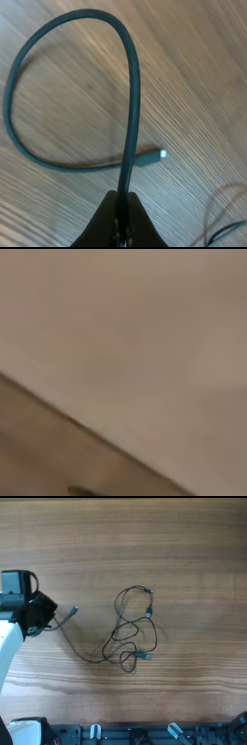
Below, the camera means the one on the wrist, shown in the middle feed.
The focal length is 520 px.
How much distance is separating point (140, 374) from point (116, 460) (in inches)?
4.12

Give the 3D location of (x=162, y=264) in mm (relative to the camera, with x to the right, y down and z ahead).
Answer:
(15, -41, 201)

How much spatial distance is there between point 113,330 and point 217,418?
67 millimetres

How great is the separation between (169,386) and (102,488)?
11.5 centimetres

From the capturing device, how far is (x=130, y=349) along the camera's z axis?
10.10 inches

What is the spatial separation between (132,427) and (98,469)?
0.157 feet

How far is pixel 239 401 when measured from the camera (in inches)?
9.25

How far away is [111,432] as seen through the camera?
0.34 metres

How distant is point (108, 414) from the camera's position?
323 mm

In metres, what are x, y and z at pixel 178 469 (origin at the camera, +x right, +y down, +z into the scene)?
(0.036, 0.062, 0.325)

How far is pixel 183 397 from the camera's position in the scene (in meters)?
0.26

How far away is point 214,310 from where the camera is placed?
20.3cm

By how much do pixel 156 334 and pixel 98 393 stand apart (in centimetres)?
8.5

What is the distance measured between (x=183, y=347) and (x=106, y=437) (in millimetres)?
140

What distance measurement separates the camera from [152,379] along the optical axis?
0.867ft

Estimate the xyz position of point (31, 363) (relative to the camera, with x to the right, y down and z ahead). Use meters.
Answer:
(-0.057, -0.005, 0.332)

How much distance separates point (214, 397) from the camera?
24.4 cm

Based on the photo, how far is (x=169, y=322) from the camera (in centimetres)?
22.3
